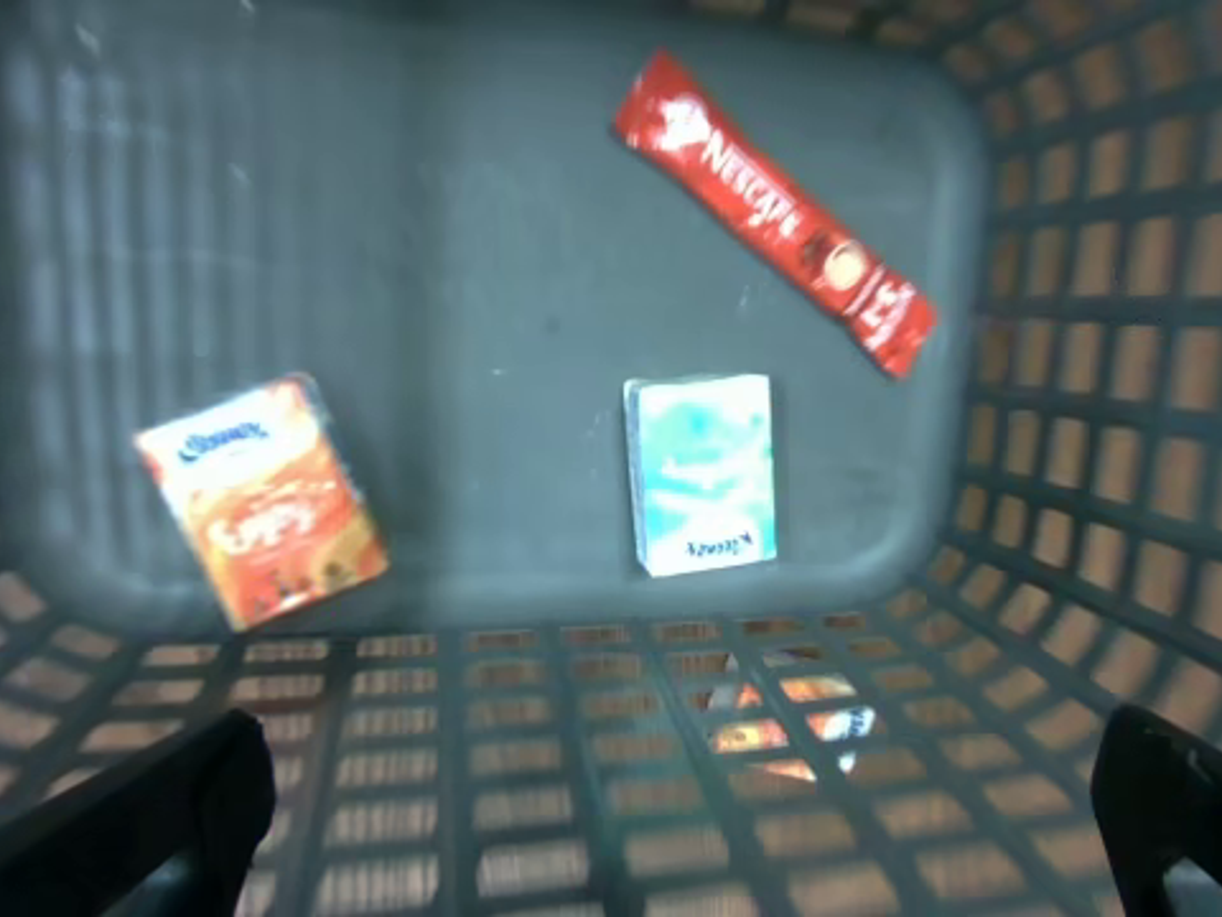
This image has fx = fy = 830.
Prompt: To grasp the orange packet at (243, 462), what opening width is needed?
Response: 54 millimetres

